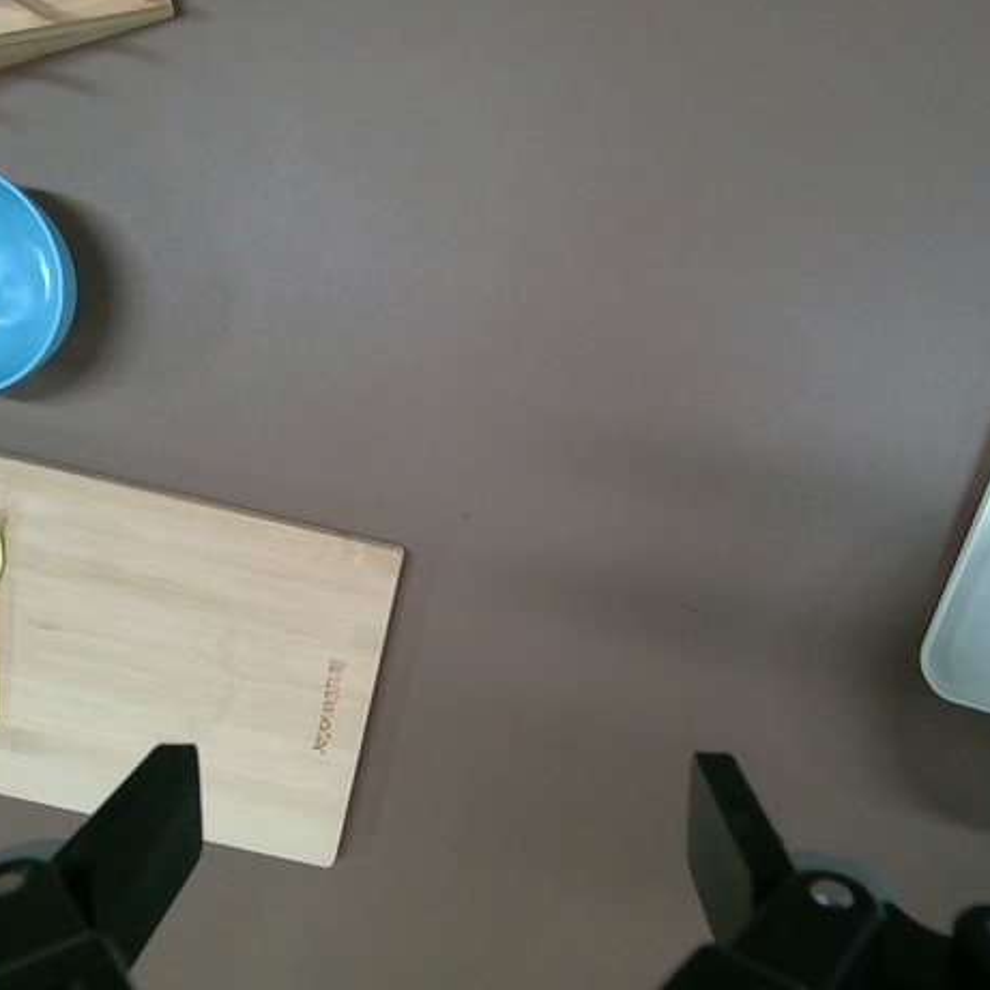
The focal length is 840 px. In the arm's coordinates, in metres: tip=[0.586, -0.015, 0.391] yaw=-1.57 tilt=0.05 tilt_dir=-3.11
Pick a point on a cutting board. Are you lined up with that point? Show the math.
Cutting board: pixel (159, 615)
Spot straight below the gripper: (482, 499)
Error right in the image: about -0.215 m
Error up in the image: about -0.073 m
Image right, in the arm's axes = (cos(yaw), sin(yaw)) = (cos(-1.57), sin(-1.57)) = (0.001, -1.000)
Image up, in the arm's axes = (-sin(yaw), cos(yaw)) = (1.000, 0.001)
Move = error right * image right + error up * image up = -0.215 * (0.001, -1.000) + (-0.073) * (1.000, 0.001) = (-0.073, 0.215) m
New position = tip + move = (0.586, -0.015) + (-0.073, 0.215) = (0.513, 0.200) m
Length of the move = sqrt((-0.073)^2 + 0.215^2) = 0.227 m
Lined up (within 0.02 m)? 0.227 >= 0.02, so no
